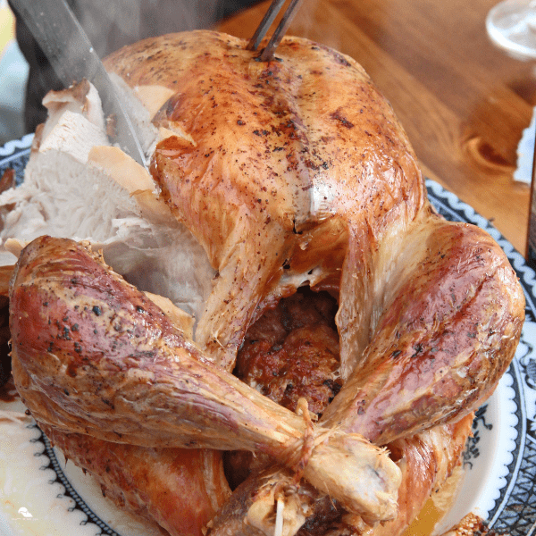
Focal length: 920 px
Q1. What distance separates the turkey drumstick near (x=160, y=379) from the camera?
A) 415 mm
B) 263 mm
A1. A)

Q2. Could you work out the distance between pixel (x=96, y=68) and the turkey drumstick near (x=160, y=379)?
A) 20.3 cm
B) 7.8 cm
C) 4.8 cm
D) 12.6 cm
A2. A)

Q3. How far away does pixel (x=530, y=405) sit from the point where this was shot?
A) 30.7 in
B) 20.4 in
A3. B)

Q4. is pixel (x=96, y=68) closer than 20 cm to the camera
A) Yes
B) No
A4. B)

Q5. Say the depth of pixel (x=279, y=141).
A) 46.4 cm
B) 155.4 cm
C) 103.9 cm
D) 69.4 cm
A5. A)

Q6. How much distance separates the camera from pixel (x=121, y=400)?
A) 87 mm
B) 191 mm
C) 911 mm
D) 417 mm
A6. D)

